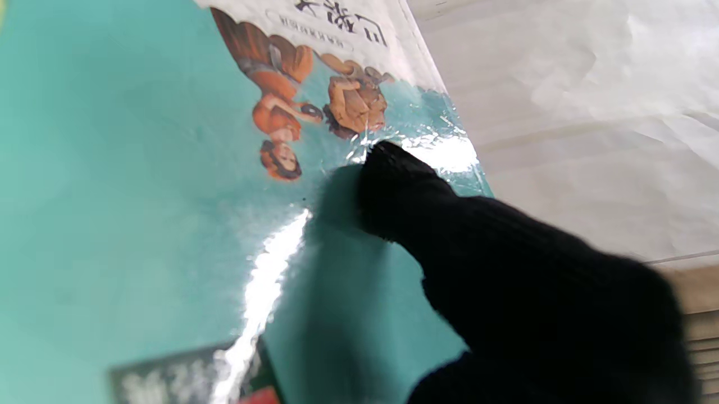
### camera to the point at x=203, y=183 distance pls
78 mm

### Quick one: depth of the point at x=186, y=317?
65 mm

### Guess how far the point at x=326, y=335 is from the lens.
85 mm

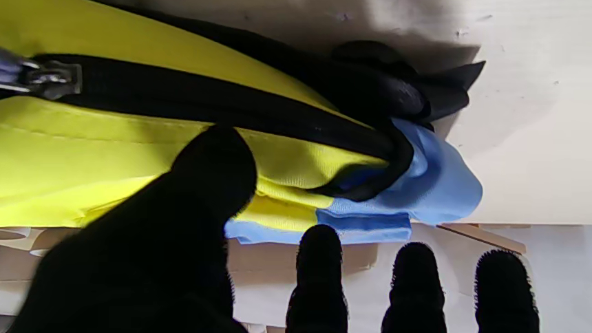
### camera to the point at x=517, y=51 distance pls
158 mm

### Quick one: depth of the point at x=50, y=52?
105 mm

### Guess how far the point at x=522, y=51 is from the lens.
158 mm

